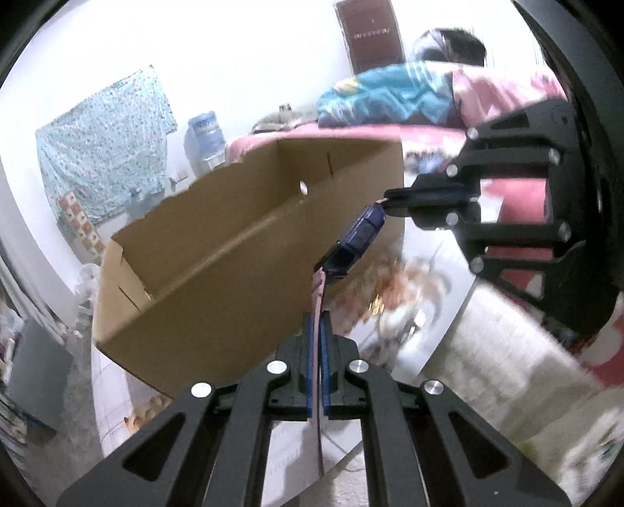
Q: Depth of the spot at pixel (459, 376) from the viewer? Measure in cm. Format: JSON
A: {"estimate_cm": 16.0}
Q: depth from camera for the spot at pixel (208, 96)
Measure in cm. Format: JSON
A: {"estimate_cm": 160.6}
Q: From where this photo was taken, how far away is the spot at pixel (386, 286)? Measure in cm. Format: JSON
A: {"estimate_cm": 21.9}
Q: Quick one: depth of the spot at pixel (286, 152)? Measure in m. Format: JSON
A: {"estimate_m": 0.353}
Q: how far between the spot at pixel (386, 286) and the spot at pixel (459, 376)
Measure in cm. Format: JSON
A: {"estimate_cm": 11.1}
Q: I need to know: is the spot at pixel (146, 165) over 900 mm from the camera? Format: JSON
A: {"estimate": true}
